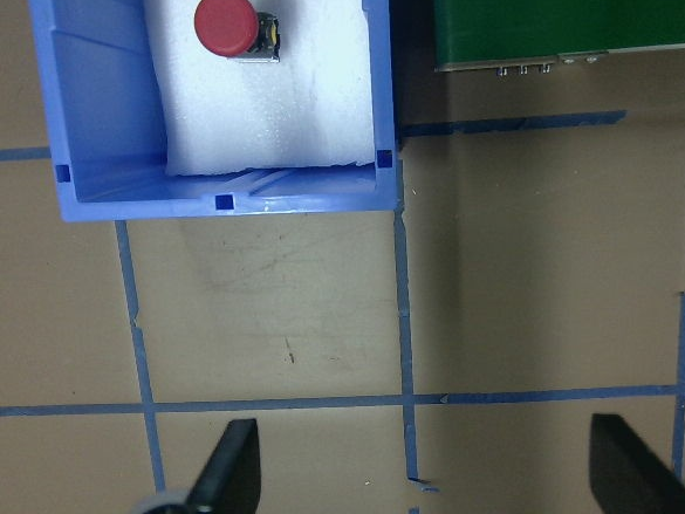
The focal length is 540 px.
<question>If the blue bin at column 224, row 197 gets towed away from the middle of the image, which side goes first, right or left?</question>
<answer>left</answer>
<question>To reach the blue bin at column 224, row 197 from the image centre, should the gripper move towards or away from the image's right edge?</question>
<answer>away from</answer>
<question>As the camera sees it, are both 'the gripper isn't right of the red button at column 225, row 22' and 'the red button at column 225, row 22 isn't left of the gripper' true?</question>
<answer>no</answer>
